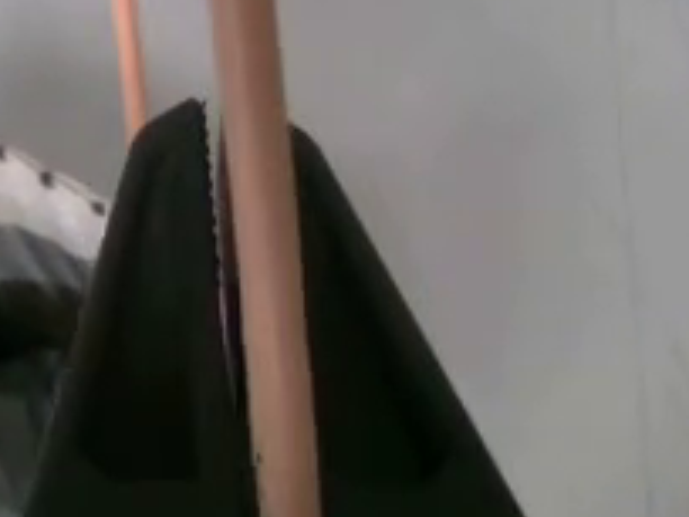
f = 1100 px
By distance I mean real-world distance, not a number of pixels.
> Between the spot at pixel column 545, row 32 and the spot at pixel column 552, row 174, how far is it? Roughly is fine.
15 centimeters.
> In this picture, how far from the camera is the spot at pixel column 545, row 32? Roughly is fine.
120 centimeters.
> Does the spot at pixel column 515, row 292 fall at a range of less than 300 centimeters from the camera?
Yes.
